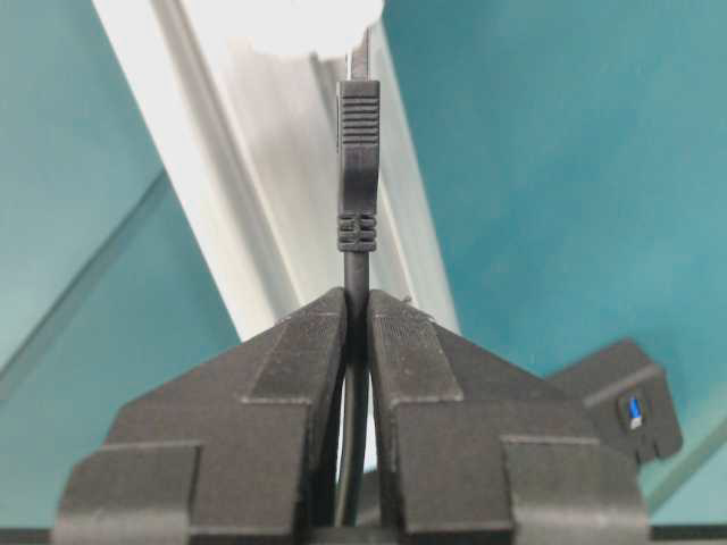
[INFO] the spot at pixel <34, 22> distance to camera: 0.184 m.
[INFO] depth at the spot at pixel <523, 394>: 0.089 m.
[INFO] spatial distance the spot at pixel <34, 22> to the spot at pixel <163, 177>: 0.050 m.
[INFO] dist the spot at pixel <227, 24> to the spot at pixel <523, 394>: 0.124 m.
